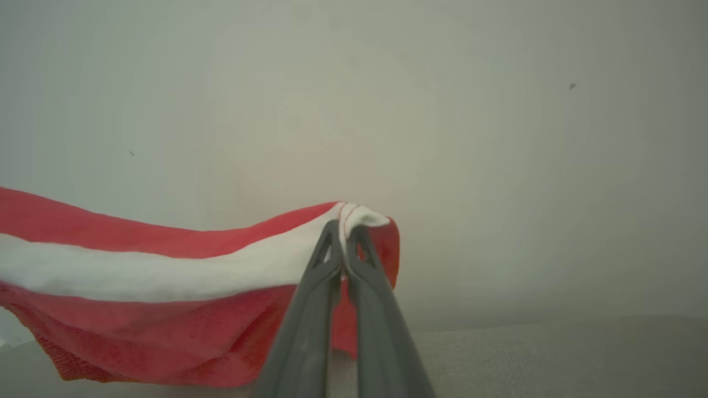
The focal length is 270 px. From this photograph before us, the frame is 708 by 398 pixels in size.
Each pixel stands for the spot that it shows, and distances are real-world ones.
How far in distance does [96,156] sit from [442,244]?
0.608 m

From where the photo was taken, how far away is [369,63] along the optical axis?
0.314 meters

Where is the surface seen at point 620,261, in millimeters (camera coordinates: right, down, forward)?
(357, 56, 350)

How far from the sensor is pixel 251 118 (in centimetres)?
37.0

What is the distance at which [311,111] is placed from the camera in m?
0.351

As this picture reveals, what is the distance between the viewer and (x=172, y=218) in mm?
478

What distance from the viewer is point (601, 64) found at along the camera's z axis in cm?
26.9

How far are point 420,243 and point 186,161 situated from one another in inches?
15.33

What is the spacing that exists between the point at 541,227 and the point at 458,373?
23.5cm

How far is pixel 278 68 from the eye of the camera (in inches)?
13.17

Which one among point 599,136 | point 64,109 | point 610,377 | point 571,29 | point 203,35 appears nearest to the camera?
point 610,377

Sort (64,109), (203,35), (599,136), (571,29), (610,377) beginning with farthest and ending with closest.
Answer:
(64,109)
(203,35)
(599,136)
(571,29)
(610,377)

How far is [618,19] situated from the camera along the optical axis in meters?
0.249

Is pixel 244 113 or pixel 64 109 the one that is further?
pixel 64 109

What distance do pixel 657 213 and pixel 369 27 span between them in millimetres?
416

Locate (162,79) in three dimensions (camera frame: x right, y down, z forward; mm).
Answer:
(-276, -200, 370)

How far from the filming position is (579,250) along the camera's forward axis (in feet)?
1.168

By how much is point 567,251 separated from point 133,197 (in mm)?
709

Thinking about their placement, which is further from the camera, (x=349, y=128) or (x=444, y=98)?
(x=349, y=128)

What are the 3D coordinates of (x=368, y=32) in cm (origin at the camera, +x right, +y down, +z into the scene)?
(1.3, -21.2, 29.8)

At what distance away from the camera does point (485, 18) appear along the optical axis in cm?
27.2

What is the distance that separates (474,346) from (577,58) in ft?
1.037

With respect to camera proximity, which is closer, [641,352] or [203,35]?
[641,352]
